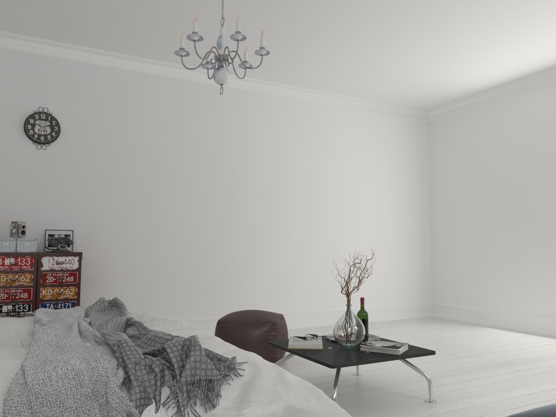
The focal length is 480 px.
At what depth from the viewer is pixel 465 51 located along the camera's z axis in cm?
502

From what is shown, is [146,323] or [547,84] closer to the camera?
[146,323]

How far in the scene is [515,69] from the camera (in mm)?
5504

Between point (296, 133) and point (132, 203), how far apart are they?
226 cm

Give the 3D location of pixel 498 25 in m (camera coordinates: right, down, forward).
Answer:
(2.04, -1.69, 4.44)

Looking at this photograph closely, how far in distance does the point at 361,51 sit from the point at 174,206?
8.54 feet

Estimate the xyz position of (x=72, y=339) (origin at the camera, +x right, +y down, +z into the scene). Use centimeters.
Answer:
(-88, 56, 207)

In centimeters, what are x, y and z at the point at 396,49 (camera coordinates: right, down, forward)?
(122, -164, 498)

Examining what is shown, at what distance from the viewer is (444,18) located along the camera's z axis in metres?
4.31

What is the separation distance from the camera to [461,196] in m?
6.64

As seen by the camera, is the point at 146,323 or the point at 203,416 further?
the point at 146,323

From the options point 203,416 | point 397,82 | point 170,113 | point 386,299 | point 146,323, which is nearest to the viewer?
point 203,416

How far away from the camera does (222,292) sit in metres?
5.52

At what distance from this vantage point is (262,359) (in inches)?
80.4

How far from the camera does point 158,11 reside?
419 cm

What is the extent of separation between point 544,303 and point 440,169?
7.65 feet

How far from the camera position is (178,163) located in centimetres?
539

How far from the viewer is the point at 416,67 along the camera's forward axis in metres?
5.45

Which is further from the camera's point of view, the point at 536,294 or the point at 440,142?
the point at 440,142

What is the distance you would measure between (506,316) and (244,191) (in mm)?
3571

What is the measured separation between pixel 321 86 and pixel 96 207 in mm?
3081

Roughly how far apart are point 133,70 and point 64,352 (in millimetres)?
3995

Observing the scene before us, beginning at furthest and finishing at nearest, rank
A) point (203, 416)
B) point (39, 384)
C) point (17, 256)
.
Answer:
point (17, 256), point (203, 416), point (39, 384)
